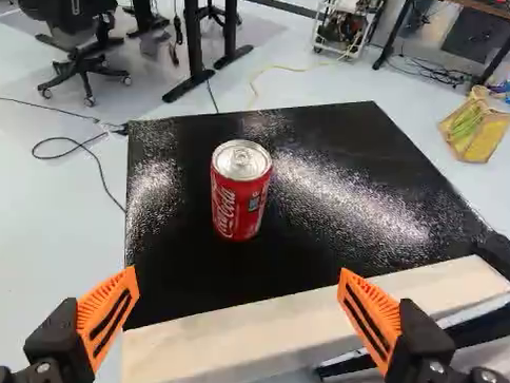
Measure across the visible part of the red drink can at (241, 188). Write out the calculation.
Physical size ~ 11.6 cm
Edges: (241, 139), (241, 241)
Size in the image = 241 - 139 = 102 px
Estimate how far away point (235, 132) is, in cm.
42.6
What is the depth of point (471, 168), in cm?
167.2
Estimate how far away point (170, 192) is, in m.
0.34
